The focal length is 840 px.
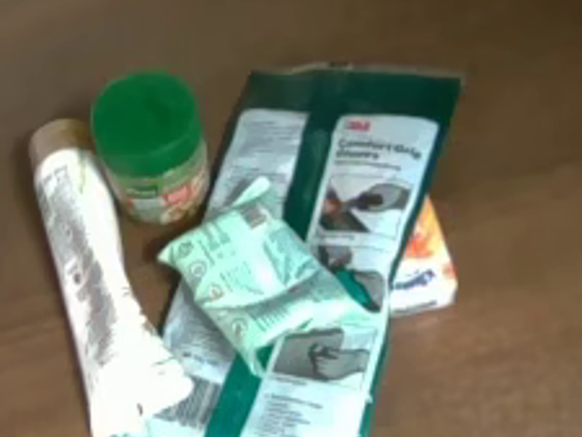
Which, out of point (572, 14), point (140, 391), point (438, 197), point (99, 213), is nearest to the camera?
point (140, 391)

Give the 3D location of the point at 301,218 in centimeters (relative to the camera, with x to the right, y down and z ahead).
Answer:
(0.4, 0.1, 54.3)

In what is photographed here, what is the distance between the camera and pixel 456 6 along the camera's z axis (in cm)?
65.7

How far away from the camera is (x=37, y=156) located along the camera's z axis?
0.545 metres

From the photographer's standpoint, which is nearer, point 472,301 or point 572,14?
point 472,301

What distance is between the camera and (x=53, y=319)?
531 mm

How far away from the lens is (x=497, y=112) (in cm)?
60.7

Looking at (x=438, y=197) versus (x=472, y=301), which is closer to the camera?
(x=472, y=301)

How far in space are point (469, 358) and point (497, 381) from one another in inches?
0.77

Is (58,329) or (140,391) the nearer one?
(140,391)

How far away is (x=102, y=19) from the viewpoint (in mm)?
667

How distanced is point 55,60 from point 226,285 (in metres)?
0.265

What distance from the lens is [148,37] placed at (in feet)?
2.149

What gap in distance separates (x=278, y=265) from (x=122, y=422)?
0.130 m

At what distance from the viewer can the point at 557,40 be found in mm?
637

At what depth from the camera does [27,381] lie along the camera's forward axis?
0.509 meters

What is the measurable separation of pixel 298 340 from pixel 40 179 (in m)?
0.197

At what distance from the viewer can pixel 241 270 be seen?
0.501m

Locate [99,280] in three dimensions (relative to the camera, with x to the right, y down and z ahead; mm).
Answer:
(-113, 37, 491)

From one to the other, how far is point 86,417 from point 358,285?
0.591 feet

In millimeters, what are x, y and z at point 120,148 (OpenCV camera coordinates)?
(-101, -42, 494)

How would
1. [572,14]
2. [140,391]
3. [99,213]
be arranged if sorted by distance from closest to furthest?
[140,391]
[99,213]
[572,14]

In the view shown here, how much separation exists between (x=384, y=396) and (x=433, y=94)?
0.197m
